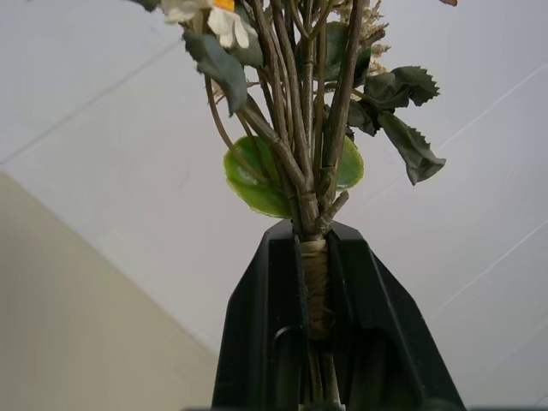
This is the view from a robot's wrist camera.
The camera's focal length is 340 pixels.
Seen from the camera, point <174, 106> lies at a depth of 18 in.
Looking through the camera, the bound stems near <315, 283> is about 3 in away.
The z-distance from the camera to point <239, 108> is 3 in.
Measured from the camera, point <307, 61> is 4 in away.
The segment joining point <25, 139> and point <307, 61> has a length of 18 in.
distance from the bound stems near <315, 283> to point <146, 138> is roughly 17 in
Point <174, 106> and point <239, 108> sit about 16 in from each other.
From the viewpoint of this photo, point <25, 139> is 16 in away.
